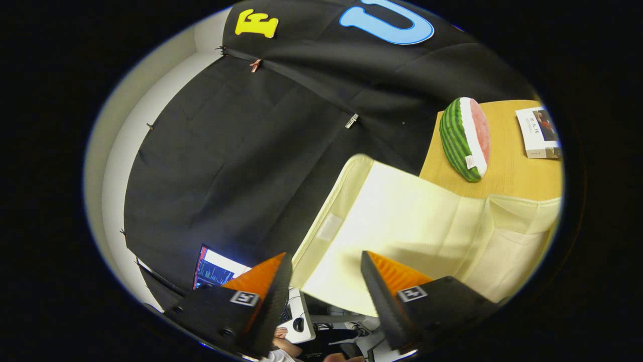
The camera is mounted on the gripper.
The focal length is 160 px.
Report the depth value at the lit monitor @ (216,269). Give it in cm.
52.6 centimetres.
From the camera's point of view, which is nearer: the spot at pixel (439,138) or the spot at pixel (219,147)?
The spot at pixel (439,138).
What is the depth value of the black cloth wall @ (241,151)? Give it in cm.
73.8 centimetres.
Is the spot at pixel (216,107) in excess of 37 centimetres from the lens? Return a boolean.
True
Compute the depth of the spot at pixel (281,74) in camera coordinates. Give it in cm.
76.8 centimetres.
Quick one: depth of the spot at pixel (402,134)? Give it in cm.
80.9 centimetres.
Give me the range from the camera to the spot at pixel (462,165). Give it in cm.
29.8 centimetres.
Find the depth of the spot at pixel (278,245). Give it in cm.
79.6 centimetres.
